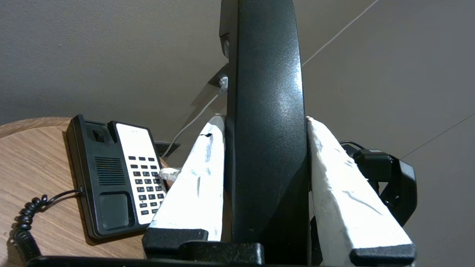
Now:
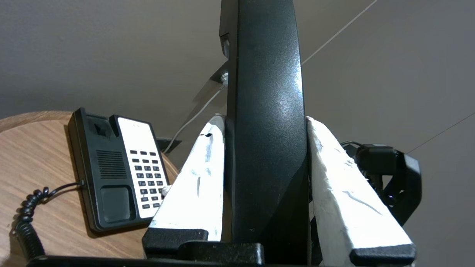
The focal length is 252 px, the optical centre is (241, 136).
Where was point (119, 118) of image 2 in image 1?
[117, 124]
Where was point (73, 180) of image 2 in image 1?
[72, 187]
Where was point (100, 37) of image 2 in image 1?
[98, 43]
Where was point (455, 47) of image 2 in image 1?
[451, 50]
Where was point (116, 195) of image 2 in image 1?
[115, 202]
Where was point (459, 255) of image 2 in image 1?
[458, 258]
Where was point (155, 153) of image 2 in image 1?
[154, 159]
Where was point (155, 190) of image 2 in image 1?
[154, 196]
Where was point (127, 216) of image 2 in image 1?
[125, 223]
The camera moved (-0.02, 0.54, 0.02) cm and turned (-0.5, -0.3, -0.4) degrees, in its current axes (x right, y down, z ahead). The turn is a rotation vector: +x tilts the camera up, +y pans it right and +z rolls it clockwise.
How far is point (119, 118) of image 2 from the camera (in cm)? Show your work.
Same point in image 1: (117, 124)
Lens distortion: small
Corrected for the turn = (117, 124) rotated by (0.5, 0.3, 0.4) degrees = (119, 121)
Shift in y = 121 - 118 = 3 px, too small to triangulate
Depth by eye: about 47.7 cm
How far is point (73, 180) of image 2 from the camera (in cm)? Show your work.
Same point in image 1: (72, 187)
Lens distortion: small
Corrected for the turn = (72, 187) rotated by (0.5, 0.3, 0.4) degrees = (74, 183)
Shift in y = 183 - 180 = 3 px, too small to triangulate
Depth by eye: about 39.8 cm
